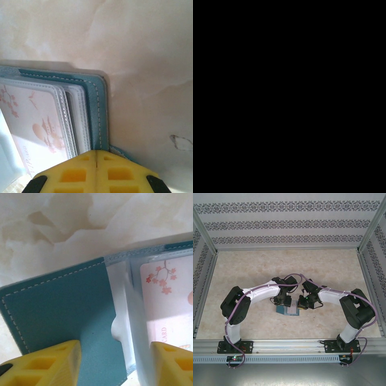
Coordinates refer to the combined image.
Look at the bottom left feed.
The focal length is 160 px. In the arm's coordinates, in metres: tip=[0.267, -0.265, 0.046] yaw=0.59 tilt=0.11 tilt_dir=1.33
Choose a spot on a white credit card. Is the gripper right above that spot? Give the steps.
White credit card: pixel (185, 297)
Spot straight below the gripper: (113, 327)
Offset right in the picture ≈ 0.048 m
Offset up in the picture ≈ 0.023 m
Picture right, in the arm's axes = (cos(yaw), sin(yaw)) = (cos(0.59), sin(0.59)) = (0.831, 0.556)
Picture up, in the arm's axes = (-sin(yaw), cos(yaw)) = (-0.556, 0.831)
Move = offset right × picture right + offset up × picture up = 0.048 × (0.831, 0.556) + 0.023 × (-0.556, 0.831) = (0.027, 0.046) m
Target = tip + move = (0.267, -0.265) + (0.027, 0.046) = (0.294, -0.219) m
Length of the move = √(0.027² + 0.046²) = 0.053 m
Lined up (within 0.02 m)? 0.053 ≥ 0.02, so no
